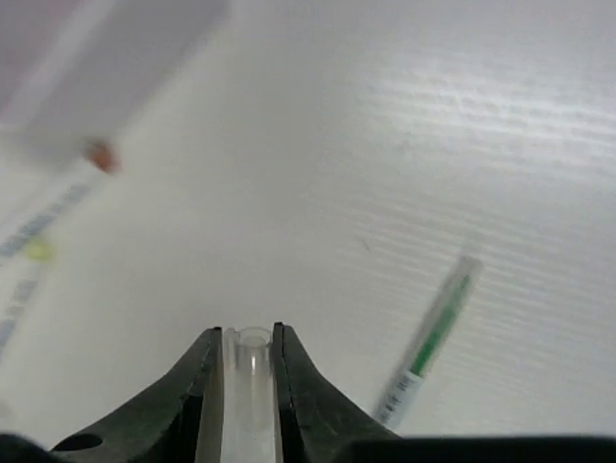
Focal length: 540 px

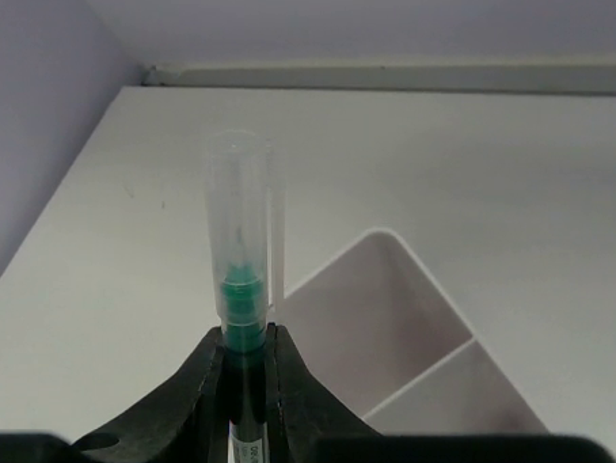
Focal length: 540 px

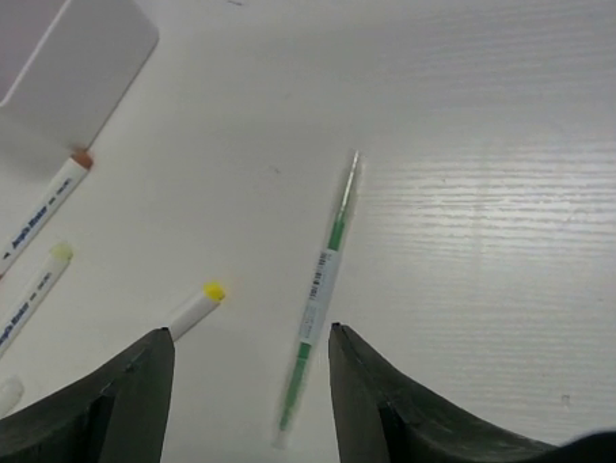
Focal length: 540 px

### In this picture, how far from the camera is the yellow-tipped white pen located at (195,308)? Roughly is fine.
28 centimeters

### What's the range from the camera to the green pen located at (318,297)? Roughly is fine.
27 centimeters

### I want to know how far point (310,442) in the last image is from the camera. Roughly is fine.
26 centimeters

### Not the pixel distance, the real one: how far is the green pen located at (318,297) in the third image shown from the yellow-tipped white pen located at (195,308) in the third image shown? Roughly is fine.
7 centimeters

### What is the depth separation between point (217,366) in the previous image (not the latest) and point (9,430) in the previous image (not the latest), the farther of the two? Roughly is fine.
31 centimeters

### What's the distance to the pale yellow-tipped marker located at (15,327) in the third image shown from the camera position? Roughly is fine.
30 centimeters

